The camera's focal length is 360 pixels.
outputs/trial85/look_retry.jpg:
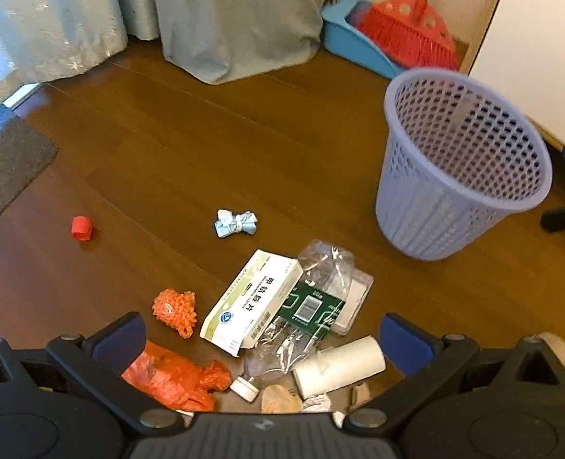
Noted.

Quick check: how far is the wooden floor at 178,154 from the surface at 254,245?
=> About 0.222 m.
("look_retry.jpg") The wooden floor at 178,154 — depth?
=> About 0.593 m.
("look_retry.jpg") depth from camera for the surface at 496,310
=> About 0.477 m.
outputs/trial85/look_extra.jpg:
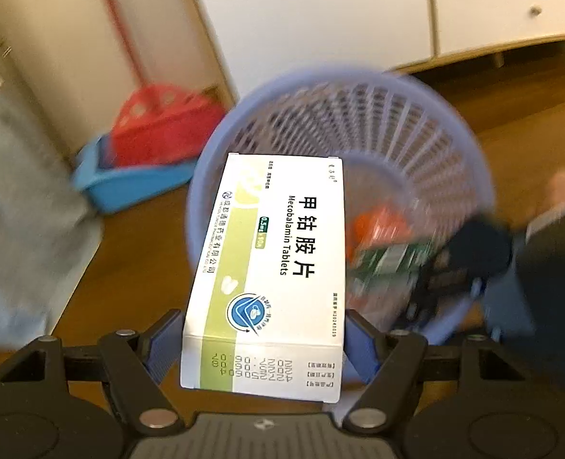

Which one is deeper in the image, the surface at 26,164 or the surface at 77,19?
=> The surface at 77,19.
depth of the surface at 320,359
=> About 0.130 m.
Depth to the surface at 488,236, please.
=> About 0.181 m.
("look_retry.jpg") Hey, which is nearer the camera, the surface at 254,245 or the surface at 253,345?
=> The surface at 253,345.
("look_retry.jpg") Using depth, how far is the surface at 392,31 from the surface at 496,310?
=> About 0.632 m.
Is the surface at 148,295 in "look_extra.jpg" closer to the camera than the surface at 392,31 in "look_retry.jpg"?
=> Yes.
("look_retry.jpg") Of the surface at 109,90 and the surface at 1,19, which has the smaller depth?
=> The surface at 1,19.
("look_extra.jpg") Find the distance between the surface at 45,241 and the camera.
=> About 0.506 m.
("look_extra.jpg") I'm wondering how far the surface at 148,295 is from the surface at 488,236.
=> About 0.469 m.
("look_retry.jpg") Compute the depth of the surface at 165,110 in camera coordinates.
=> About 0.651 m.
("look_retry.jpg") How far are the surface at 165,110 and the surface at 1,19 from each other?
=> About 0.431 m.
